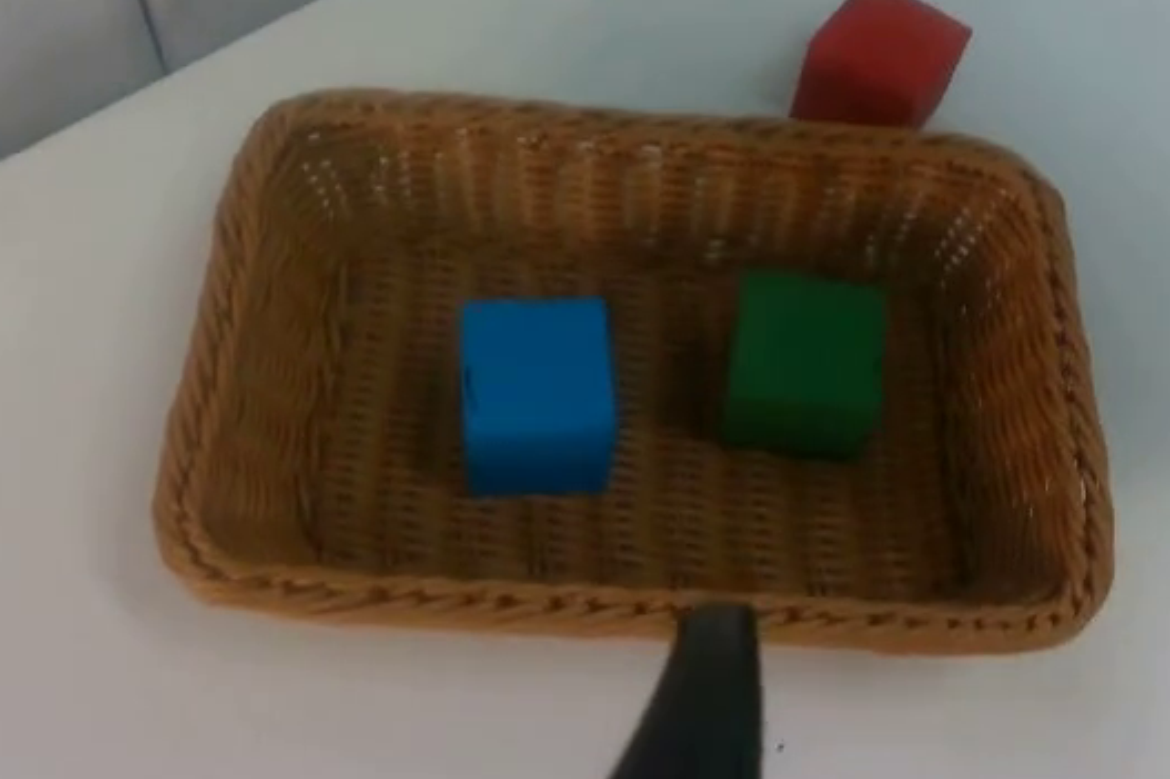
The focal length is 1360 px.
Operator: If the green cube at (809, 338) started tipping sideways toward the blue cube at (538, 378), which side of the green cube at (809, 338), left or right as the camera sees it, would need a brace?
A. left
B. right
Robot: A
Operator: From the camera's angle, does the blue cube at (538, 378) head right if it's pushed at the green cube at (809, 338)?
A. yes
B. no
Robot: A
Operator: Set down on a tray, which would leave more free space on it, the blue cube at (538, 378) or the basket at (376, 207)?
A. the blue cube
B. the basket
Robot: A
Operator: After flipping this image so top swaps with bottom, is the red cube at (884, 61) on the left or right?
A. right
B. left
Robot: A
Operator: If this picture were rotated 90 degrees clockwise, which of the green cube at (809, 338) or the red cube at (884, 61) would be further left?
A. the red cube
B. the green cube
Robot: B
